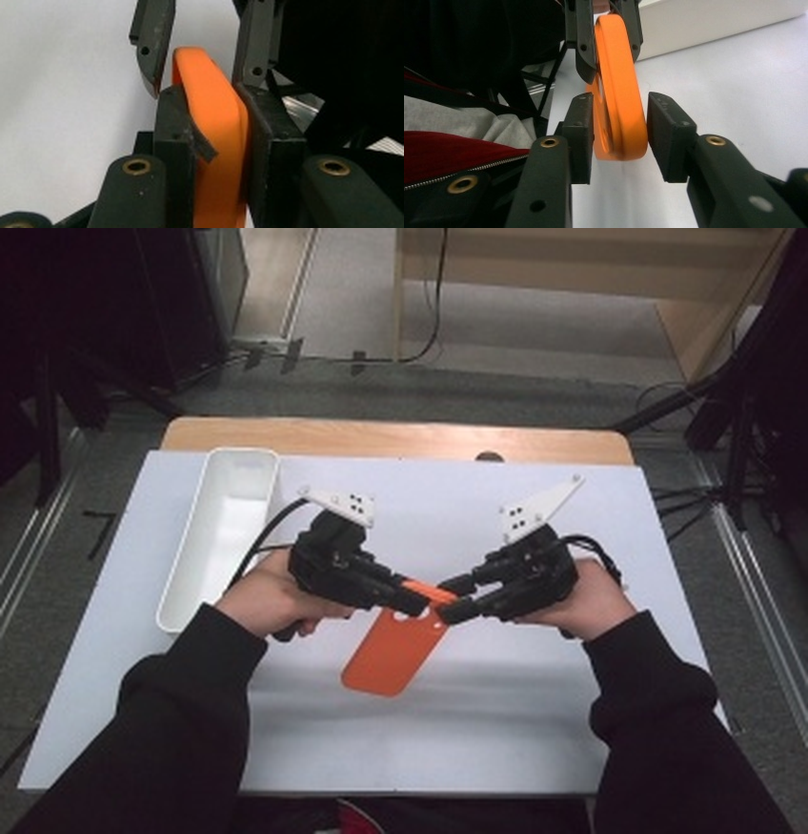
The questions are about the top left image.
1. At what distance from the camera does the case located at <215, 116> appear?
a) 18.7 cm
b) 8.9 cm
b) 8.9 cm
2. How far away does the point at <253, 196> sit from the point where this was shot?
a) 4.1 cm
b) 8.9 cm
b) 8.9 cm
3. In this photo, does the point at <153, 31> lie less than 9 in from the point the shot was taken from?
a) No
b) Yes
b) Yes
